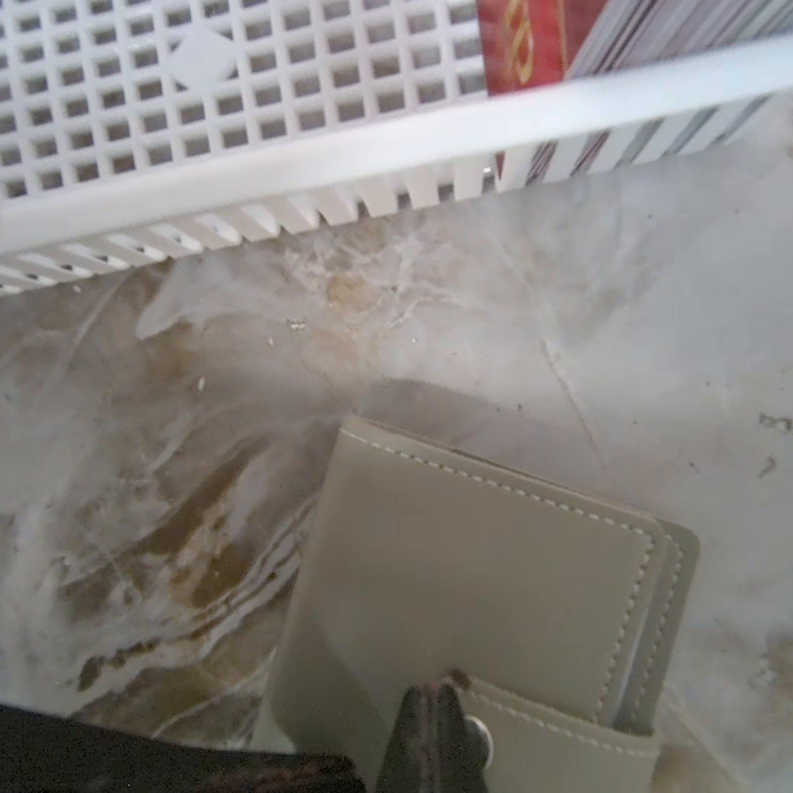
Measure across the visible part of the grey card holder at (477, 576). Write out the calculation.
Actual size ≈ 7.9 cm
Edges: (298, 577), (656, 698)
Apparent size = √((656 − 298)² + (698 − 577)²) = 378 px
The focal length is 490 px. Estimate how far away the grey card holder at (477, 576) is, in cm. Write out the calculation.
Distance = focal length × actual size ÷ apparent size = 490 × 7.9 ÷ 378 = 10.2 cm
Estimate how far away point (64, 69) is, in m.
0.122
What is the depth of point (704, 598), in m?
0.112
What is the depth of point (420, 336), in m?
0.117
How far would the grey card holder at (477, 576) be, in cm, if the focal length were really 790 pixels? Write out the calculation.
Distance = focal length × actual size ÷ apparent size = 790 × 7.9 ÷ 378 = 16.5 cm
